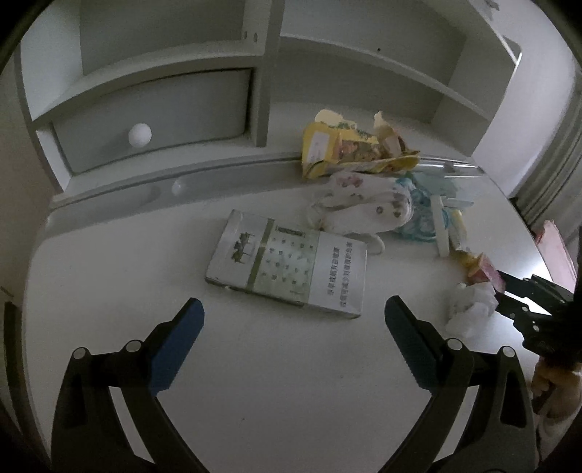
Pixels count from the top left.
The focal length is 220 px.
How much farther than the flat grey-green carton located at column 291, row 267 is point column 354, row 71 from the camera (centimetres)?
Around 16.4 cm deeper.
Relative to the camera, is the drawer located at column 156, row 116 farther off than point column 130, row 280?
yes
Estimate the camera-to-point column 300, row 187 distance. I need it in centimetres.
Looks like 19.6 cm.
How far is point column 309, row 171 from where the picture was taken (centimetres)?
Close to 19.1 cm.
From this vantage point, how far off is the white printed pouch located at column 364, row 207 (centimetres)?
15.7 cm, roughly.
